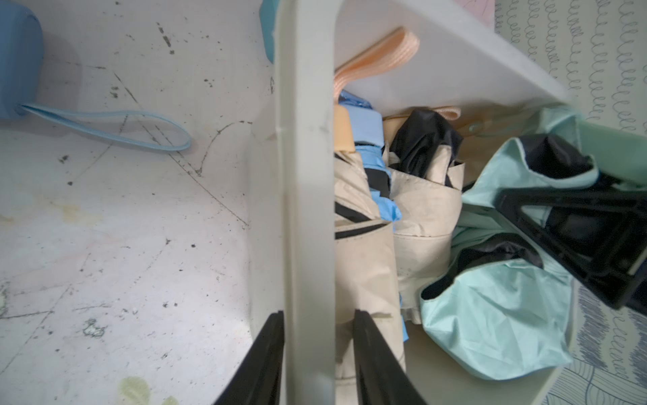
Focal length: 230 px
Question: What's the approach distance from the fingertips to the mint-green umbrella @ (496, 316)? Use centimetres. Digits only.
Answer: 4.6

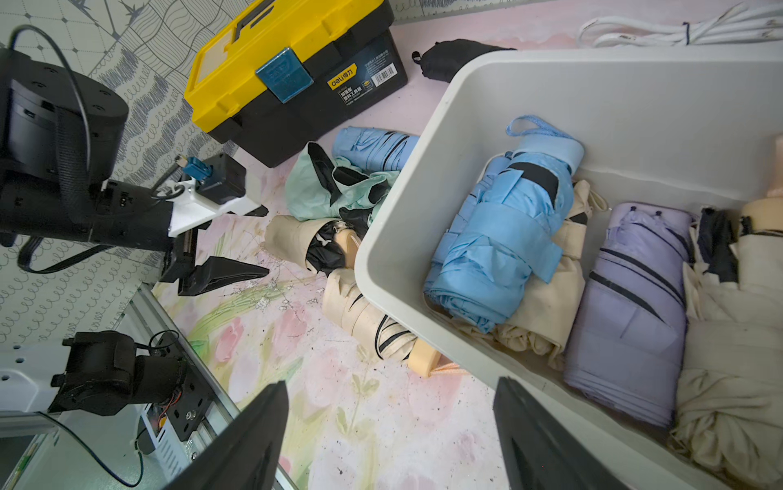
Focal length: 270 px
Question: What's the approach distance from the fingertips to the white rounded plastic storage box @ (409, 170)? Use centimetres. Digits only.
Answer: 15.5

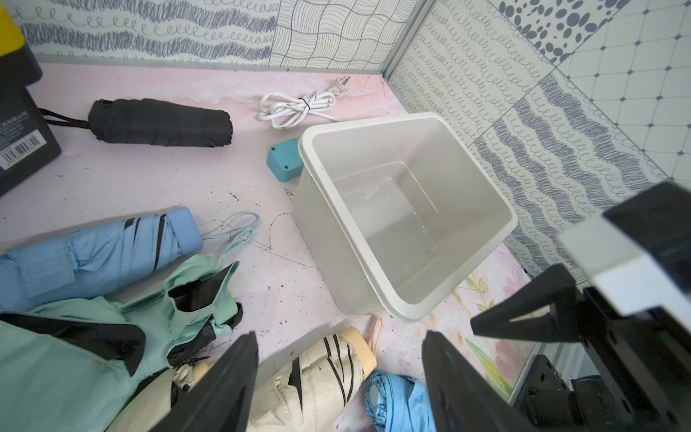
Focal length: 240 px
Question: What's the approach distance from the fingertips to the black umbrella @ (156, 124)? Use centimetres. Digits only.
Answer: 25.9

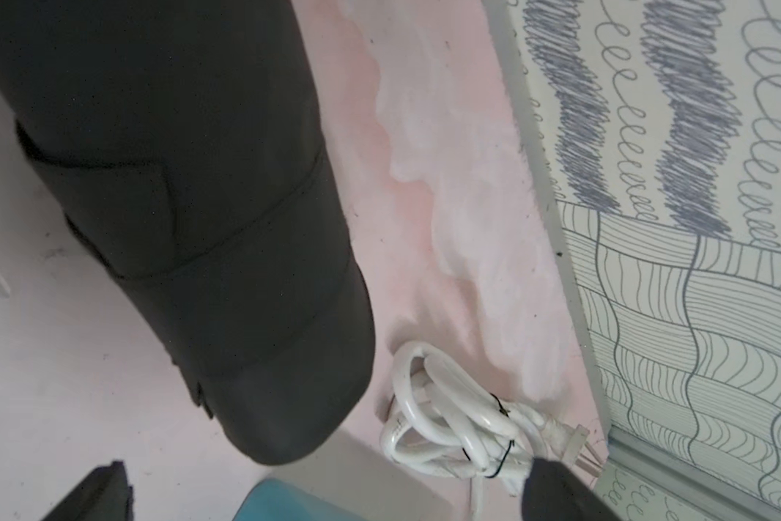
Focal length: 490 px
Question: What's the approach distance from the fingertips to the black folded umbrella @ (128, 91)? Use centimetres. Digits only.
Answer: 2.1

